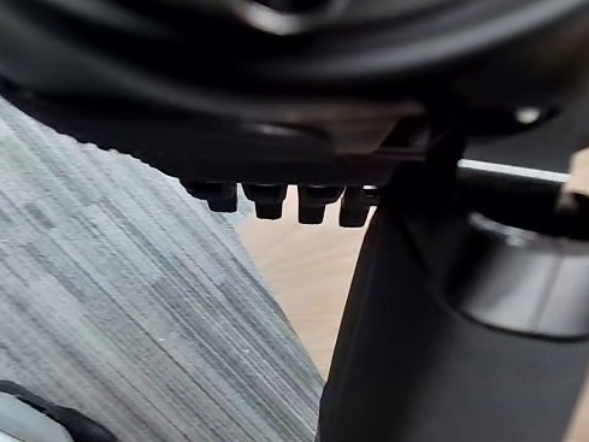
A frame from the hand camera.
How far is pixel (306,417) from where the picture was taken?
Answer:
That's 62.5 centimeters.
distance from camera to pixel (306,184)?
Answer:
Pixel (306,184) sits about 8.7 centimeters away.
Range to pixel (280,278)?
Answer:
Maybe 57.6 centimeters.
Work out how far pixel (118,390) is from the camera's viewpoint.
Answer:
Close to 51.4 centimeters.
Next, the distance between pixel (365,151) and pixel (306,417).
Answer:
Somewhere around 67.2 centimeters.
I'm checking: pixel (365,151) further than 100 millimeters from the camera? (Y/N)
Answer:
N
